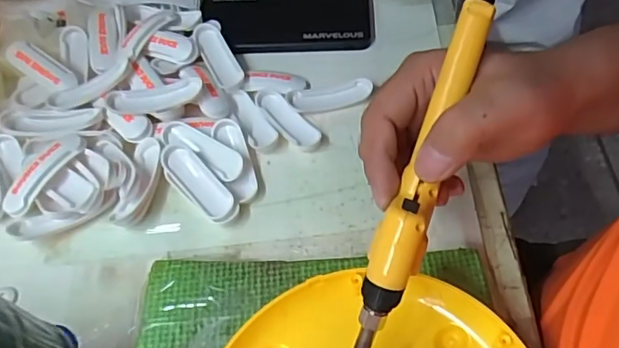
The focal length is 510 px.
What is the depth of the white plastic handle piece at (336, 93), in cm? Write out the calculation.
Edges: (291, 104), (373, 88)
Actual span ~ 6.9 cm
Apparent span = sqrt((373 - 291)**2 + (104 - 88)**2) = 84 px
Depth = focal length * actual span / apparent span = 510 * 6.9 / 84 = 41.9 cm
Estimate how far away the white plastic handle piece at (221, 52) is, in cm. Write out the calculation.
Edges: (200, 23), (236, 89)
Actual span ~ 6.3 cm
Apparent span = sqrt((236 - 200)**2 + (89 - 23)**2) = 75 px
Depth = focal length * actual span / apparent span = 510 * 6.3 / 75 = 42.8 cm
